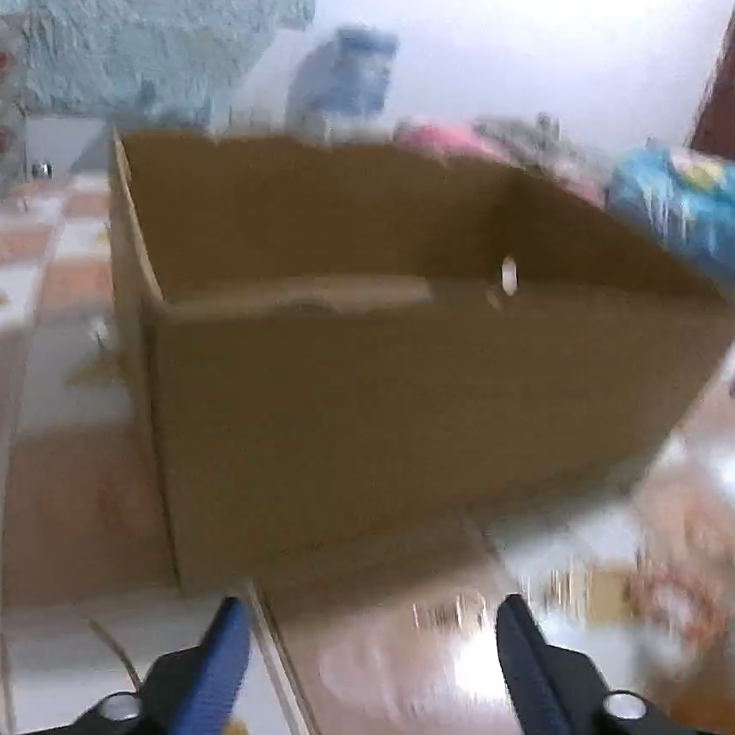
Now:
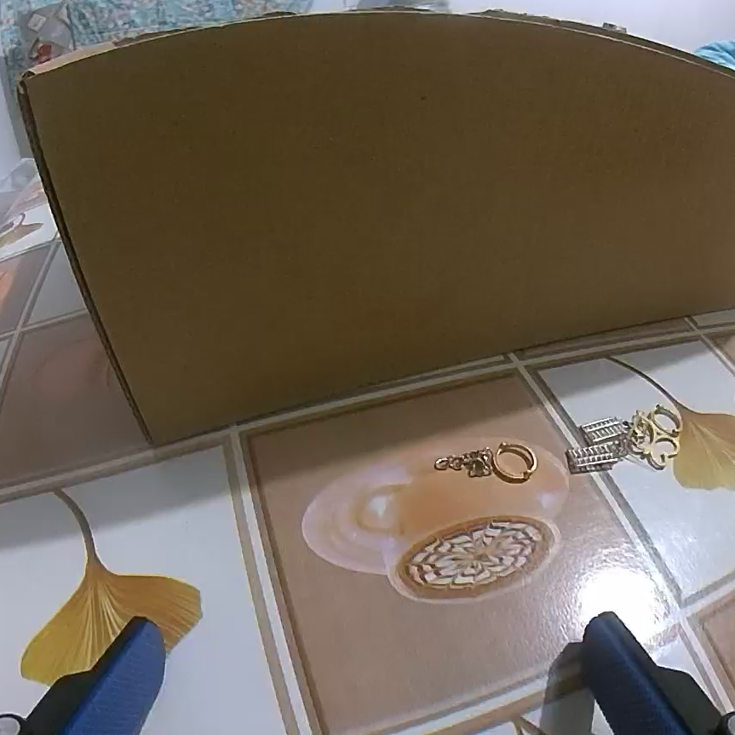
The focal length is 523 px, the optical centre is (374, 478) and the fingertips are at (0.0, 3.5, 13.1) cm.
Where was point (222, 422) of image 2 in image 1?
[240, 573]
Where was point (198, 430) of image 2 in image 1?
[220, 581]
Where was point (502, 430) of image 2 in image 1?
[460, 582]
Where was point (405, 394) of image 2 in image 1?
[385, 551]
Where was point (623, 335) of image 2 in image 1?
[549, 490]
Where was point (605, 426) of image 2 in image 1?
[535, 576]
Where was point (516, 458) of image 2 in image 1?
[471, 607]
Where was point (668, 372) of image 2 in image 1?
[584, 525]
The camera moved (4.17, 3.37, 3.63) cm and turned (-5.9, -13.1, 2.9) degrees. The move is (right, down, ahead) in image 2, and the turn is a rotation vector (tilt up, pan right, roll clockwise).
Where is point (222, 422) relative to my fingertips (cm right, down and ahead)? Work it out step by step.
In image 1: (240, 573)
Lens distortion: small
Without the rotation = (240, 573) rotated by (5.9, 13.1, -2.9) degrees = (367, 519)
Parallax in x = 367 - 222 = 145 px
Pixels from centre = 367 - 374 = -7 px
Depth = (focal length · move right - pixels from centre · move ahead) / parallax = (523 · 4.17 - (-7) · 3.63) / 145 = (2180.91 - (-25.41)) / 145 = 2206.32 / 145 = 15.2 cm
Right of the camera ≈ -4.6 cm
Down from the camera ≈ -1.7 cm
Offset = (right, down, depth) - fingertips = (-4.6, -1.7, 15.2) - (0.0, 3.5, 13.1) = (-4.6, -5.2, 2.1) cm
Between the fingers? no
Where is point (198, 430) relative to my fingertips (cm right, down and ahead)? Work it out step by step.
In image 1: (220, 581)
Lens distortion: small
Without the rotation = (220, 581) rotated by (5.9, 13.1, -2.9) degrees = (349, 527)
Parallax in x = 349 - 198 = 151 px
Pixels from centre = 349 - 374 = -25 px
Depth = (focal length · move right - pixels from centre · move ahead) / parallax = (523 · 4.17 - (-25) · 3.63) / 151 = (2180.91 - (-90.75)) / 151 = 2271.66 / 151 = 15.0 cm
Right of the camera ≈ -5.3 cm
Down from the camera ≈ -1.4 cm
Offset = (right, down, depth) - fingertips = (-5.3, -1.4, 15.0) - (0.0, 3.5, 13.1) = (-5.3, -4.9, 1.9) cm
Between the fingers? no
